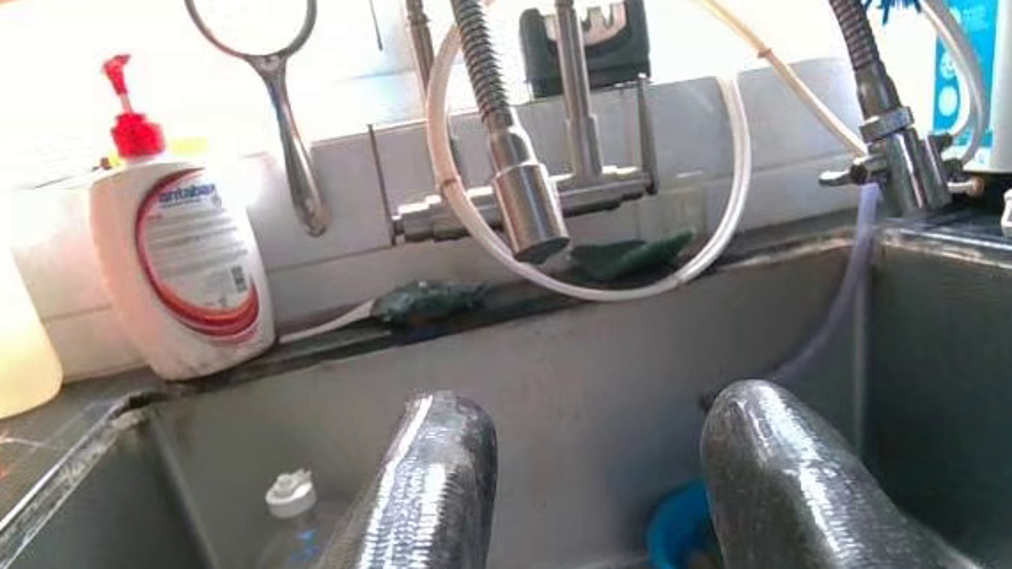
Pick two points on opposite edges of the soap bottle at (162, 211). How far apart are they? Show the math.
Actual span ≈ 18.8 cm
Edge pixels: (109, 61), (218, 370)
Apparent span = √((218 - 109)² + (370 - 61)²) = 328 px
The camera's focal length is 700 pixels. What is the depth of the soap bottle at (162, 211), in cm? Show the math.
Depth = focal length × actual span / apparent span = 700 × 18.8 / 328 = 40.1 cm
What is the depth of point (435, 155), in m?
0.444
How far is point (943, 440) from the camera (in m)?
0.485
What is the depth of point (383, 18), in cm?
50.3
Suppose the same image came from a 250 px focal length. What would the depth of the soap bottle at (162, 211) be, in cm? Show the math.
Depth = focal length × actual span / apparent span = 250 × 18.8 / 328 = 14.3 cm
